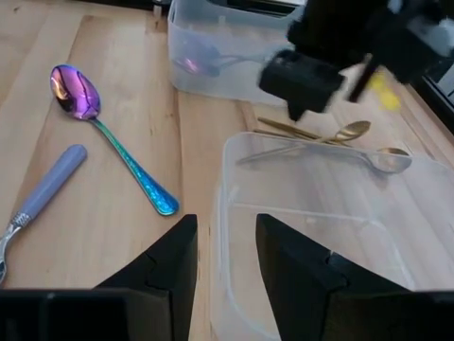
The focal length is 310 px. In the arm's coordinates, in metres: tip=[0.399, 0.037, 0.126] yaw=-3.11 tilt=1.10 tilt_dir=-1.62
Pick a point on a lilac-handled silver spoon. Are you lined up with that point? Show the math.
Lilac-handled silver spoon: at (16, 227)
Spot straight below the gripper: (183, 331)
Gap right in the picture ≈ -0.130 m
Gap up in the picture ≈ 0.062 m
Picture right, in the arm's axes = (cos(yaw), sin(yaw)) = (cos(-3.11), sin(-3.11)) = (-1.000, -0.032)
Picture up, in the arm's axes = (-sin(yaw), cos(yaw)) = (0.032, -1.000)
Move = gap right × picture right + gap up × picture up = -0.130 × (-1.000, -0.032) + 0.062 × (0.032, -1.000) = (0.132, -0.058) m
Goal = tip + move = (0.399, 0.037) + (0.132, -0.058) = (0.531, -0.021) m
Distance to move = √(0.132² + (-0.058)²) = 0.144 m
Lined up (within 0.02 m)? 0.144 ≥ 0.02, so no
